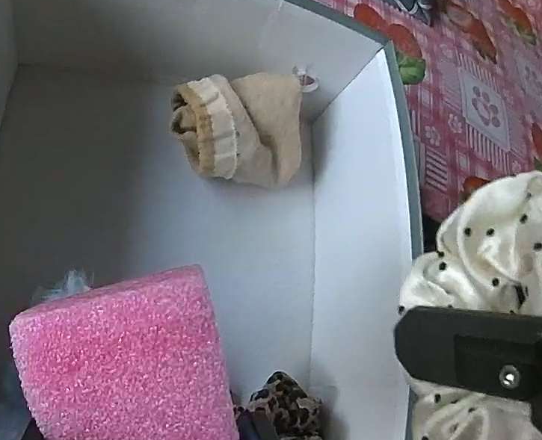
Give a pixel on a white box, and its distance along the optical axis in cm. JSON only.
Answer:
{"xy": [355, 217], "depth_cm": 25.1}

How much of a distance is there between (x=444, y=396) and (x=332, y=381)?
0.462 feet

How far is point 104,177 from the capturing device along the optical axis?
0.809 feet

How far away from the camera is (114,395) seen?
0.296 ft

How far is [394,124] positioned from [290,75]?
0.263ft

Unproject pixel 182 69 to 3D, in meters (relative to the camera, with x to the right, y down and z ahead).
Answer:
(-0.050, -0.095, 0.273)

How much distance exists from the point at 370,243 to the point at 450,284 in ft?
0.38

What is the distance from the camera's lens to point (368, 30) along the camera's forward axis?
24.1 cm

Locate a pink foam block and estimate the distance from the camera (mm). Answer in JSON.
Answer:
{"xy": [131, 405], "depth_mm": 91}

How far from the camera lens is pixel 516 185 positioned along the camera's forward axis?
11.0 cm

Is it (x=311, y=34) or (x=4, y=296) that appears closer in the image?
(x=4, y=296)

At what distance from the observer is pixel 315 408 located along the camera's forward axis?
8.53 inches

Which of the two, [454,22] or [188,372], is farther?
[454,22]

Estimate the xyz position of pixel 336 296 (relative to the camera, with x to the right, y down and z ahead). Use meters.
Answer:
(0.037, 0.041, 0.254)

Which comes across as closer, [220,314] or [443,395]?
[443,395]

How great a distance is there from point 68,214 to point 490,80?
455mm

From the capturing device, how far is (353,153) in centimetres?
26.3

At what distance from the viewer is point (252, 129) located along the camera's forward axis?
9.62 inches

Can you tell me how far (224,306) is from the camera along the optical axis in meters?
0.25
